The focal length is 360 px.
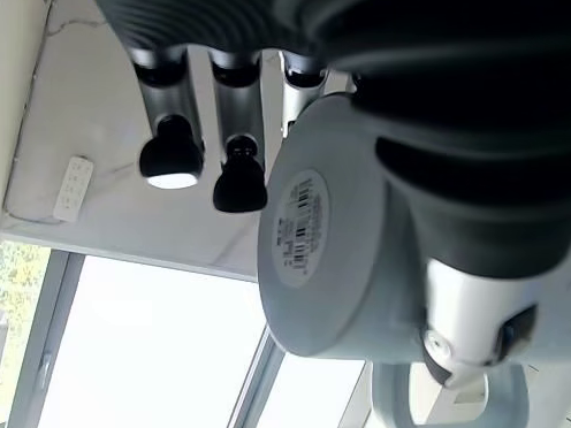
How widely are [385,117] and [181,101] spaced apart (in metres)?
0.083

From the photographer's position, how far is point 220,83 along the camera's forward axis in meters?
0.130

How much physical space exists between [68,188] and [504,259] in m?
1.335

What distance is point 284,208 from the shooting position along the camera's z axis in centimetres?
12.1

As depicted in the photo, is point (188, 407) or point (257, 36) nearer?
point (257, 36)

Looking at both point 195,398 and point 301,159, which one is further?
point 195,398

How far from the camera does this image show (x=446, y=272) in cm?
7.0

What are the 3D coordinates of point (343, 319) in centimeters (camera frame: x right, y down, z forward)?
(1.5, 2.6, 8.7)

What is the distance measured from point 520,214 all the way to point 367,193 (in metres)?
0.035

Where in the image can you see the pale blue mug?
(391, 265)

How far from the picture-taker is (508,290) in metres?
0.066

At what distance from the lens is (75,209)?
3.959 feet

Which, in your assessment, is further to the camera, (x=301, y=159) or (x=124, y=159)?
(x=124, y=159)

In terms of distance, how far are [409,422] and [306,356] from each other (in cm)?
4.8

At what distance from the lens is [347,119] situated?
0.314 ft

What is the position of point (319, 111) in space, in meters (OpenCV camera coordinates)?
(0.011, -0.032, 0.110)

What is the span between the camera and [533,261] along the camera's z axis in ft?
0.201

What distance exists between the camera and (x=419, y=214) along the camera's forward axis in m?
0.069
